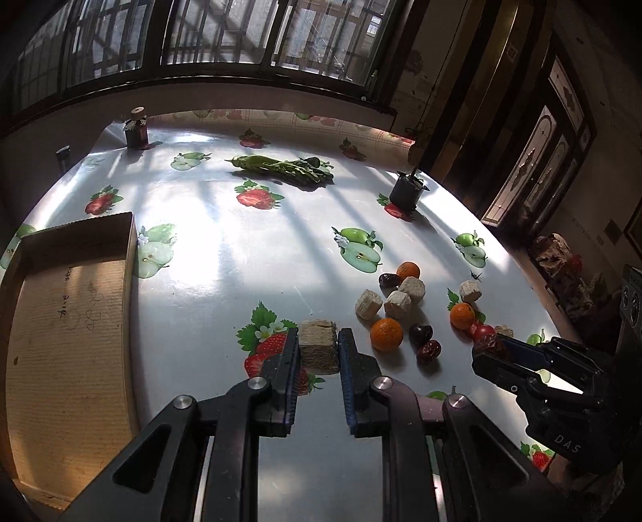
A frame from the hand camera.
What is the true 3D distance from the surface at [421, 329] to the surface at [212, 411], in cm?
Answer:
22.6 cm
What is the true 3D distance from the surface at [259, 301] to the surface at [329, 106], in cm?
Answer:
122.4 cm
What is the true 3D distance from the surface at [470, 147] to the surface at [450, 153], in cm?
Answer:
13.6 cm
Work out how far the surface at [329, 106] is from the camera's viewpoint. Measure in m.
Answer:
1.078 m
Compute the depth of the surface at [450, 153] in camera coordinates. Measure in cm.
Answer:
114.9 cm
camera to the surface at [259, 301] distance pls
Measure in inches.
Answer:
9.3 in
